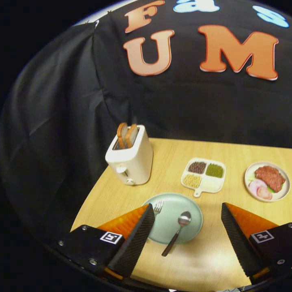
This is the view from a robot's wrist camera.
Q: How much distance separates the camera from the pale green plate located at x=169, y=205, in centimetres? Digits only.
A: 39.0
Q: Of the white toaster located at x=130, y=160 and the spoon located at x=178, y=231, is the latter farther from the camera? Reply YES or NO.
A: NO
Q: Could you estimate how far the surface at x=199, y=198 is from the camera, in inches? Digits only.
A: 15.3
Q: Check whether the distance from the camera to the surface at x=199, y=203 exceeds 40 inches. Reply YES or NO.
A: NO
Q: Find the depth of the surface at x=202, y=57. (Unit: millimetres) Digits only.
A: 426
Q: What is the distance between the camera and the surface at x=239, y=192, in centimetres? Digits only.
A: 34.9
